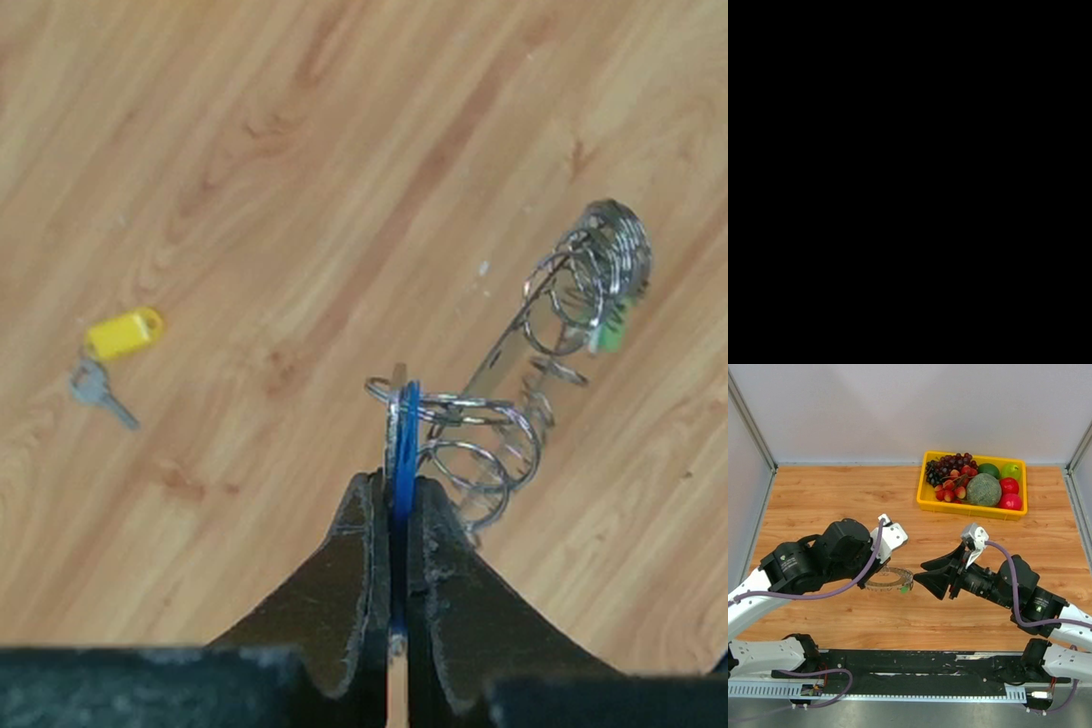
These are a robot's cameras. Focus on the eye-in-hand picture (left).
How far off is the blue-headed key at (405, 437) from whoever took this picture in inches? A rough figure will do. Write numbers in words.
Answer:
Five inches
Tell me whether the yellow-headed key at (123, 333) is closer to the camera than pixel (700, 412).
Answer:
No
Need depth of pixel (344, 147) from the camera. Measure in inches. A rough figure will do. Write numbers in words.
Answer:
Eighteen inches
What's the depth of pixel (262, 423) in this frame in inches? A rough figure will do. Write numbers in words.
Answer:
Eighteen inches
i need the depth for pixel (616, 462)
Measure in inches. A rough figure will do. Write numbers in words.
Answer:
Sixteen inches
From the camera, how far is pixel (595, 142) in inches? A rough figure will do. Write numbers in words.
Answer:
Seventeen inches
Is pixel (346, 210) out past 9 inches from the camera?
Answer:
Yes
Depth estimate for pixel (25, 226), please. Measure in inches. A rough figure will do. Write numbers in words.
Answer:
Twenty inches
